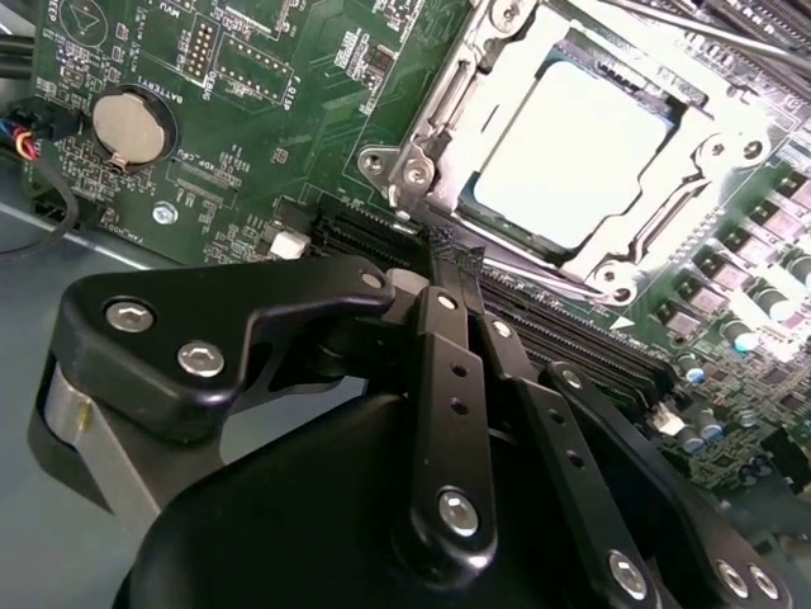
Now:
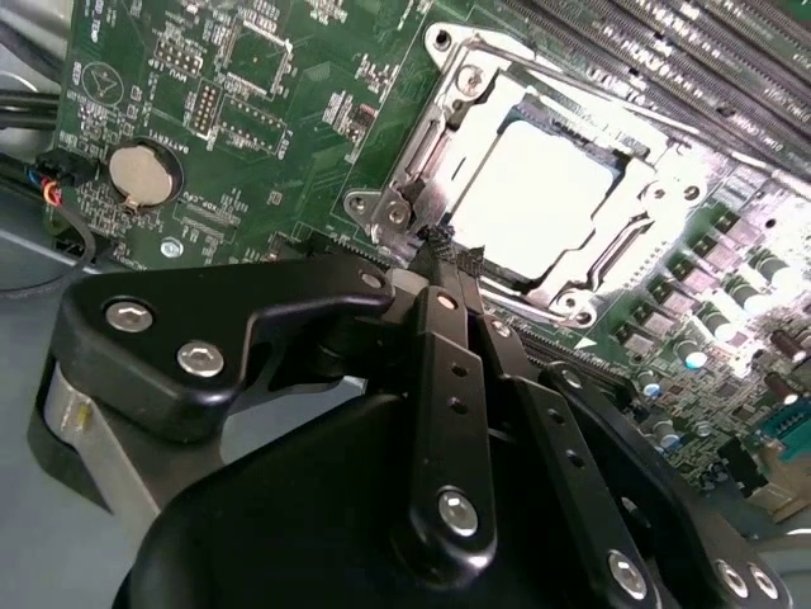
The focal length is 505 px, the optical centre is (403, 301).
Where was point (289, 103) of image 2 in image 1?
[297, 43]
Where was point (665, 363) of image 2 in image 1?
[710, 346]
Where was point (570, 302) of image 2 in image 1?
[609, 276]
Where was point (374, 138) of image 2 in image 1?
[393, 86]
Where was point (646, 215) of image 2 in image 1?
[701, 175]
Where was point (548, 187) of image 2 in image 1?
[591, 141]
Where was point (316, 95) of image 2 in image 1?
[327, 34]
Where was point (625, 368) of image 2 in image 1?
[664, 351]
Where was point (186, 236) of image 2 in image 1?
[181, 200]
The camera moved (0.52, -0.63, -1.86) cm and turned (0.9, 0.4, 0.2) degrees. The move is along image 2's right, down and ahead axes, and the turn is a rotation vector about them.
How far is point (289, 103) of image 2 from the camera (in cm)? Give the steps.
Match in image 1: (297, 43)
Lens distortion: small
With the camera's turn undone = (297, 43) rotated by (-0.9, -0.4, -0.2) degrees = (293, 53)
Disparity in y = 53 − 103 = -50 px
Pixels from centre = 53 − 301 = -248 px
Depth = (focal length × move down − pixels from centre × move ahead) ÷ disparity = (505 × (-0.63) − (-248) × (-1.86)) ÷ (-50) = (-318.15 − 461.28) ÷ (-50) = -779.43 ÷ (-50) = 15.6 cm
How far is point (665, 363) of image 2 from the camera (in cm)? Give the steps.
Match in image 1: (710, 346)
Lens distortion: small
With the camera's turn undone = (710, 346) rotated by (-0.9, -0.4, -0.2) degrees = (706, 353)
Disparity in x = 706 − 665 = 41 px
Pixels from centre = 706 − 403 = 303 px
Depth = (focal length × move right − pixels from centre × move ahead) ÷ disparity = (505 × 0.52 − 303 × (-1.86)) ÷ 41 = (262.6 − (-563.58)) ÷ 41 = 826.18 ÷ 41 = 20.2 cm
